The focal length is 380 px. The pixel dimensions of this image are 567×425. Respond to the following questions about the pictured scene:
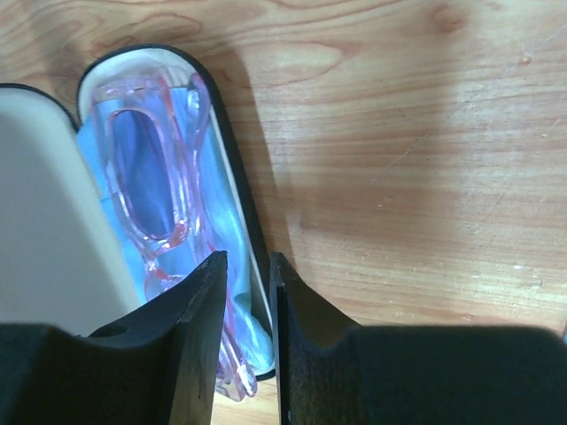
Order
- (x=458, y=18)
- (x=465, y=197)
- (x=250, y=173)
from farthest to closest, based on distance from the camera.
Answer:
1. (x=250, y=173)
2. (x=465, y=197)
3. (x=458, y=18)

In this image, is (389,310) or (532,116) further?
(389,310)

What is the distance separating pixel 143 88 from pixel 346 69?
0.08 meters

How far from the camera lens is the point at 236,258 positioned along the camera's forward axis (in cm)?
15.8

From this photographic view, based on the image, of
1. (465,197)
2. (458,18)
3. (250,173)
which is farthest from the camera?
(250,173)

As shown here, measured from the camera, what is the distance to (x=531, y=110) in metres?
0.12

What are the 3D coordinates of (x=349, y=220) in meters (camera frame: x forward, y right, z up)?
(0.153, 0.026, -0.003)

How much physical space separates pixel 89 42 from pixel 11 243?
0.296 feet

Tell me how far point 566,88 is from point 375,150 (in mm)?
56

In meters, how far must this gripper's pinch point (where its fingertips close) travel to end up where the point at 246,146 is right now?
0.04

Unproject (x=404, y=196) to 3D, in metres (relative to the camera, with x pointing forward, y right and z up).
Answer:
(0.141, 0.044, 0.006)

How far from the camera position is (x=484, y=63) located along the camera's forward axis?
11.4cm

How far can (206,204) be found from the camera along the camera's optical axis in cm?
15.2

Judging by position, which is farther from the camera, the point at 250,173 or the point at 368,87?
the point at 250,173

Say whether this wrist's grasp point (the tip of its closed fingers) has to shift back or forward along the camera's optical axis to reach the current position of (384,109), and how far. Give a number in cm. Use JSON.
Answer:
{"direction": "back", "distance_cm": 2.0}

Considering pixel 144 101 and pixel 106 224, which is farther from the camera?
pixel 106 224

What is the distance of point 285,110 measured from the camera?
0.14 m

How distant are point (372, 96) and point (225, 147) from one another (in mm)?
56

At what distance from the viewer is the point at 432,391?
3.1cm

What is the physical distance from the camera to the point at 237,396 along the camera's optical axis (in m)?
0.18

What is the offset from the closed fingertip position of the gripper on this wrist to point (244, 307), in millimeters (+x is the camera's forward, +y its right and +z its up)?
(17, -3, -23)

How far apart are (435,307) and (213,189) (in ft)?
0.34

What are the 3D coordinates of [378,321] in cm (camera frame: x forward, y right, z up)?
(17.2, 4.2, -4.9)

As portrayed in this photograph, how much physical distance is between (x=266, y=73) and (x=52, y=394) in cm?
12.3

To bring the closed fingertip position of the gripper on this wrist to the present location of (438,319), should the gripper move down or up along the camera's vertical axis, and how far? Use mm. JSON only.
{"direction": "down", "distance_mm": 26}

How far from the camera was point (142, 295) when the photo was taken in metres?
0.18

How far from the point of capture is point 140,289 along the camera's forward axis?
0.595 feet
